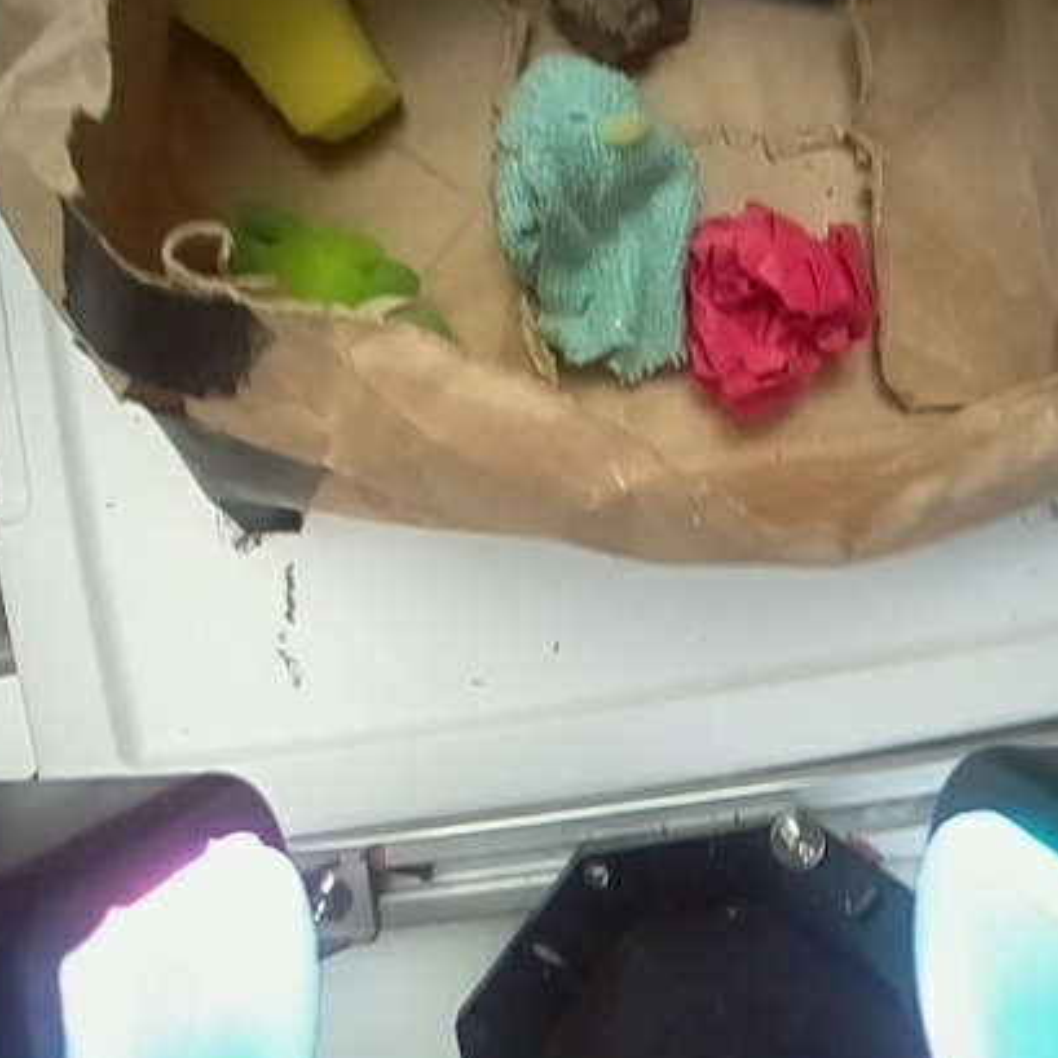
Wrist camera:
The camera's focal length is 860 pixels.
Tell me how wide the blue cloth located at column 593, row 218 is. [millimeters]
53 millimeters.
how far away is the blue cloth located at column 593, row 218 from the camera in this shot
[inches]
8.6 inches.
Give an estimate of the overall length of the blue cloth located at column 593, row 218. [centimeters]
7.6 centimeters.
